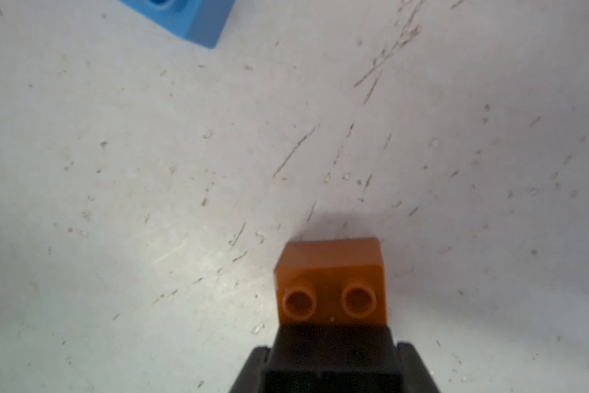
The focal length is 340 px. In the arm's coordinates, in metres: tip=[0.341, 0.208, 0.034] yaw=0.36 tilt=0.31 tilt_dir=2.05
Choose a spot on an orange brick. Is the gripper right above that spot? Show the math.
Orange brick: at (327, 272)
Spot straight below the gripper: (332, 365)
Error right in the image ≈ -0.001 m
Error up in the image ≈ 0.024 m
Image right, in the arm's axes = (cos(yaw), sin(yaw)) = (cos(0.36), sin(0.36)) = (0.936, 0.352)
Image up, in the arm's axes = (-sin(yaw), cos(yaw)) = (-0.352, 0.936)
Move = error right × image right + error up × image up = -0.001 × (0.936, 0.352) + 0.024 × (-0.352, 0.936) = (-0.009, 0.022) m
Target = tip + move = (0.341, 0.208) + (-0.009, 0.022) = (0.332, 0.230) m
Length of the move = √((-0.009)² + 0.022²) = 0.024 m
Lined up (within 0.02 m)? 0.024 ≥ 0.02, so no
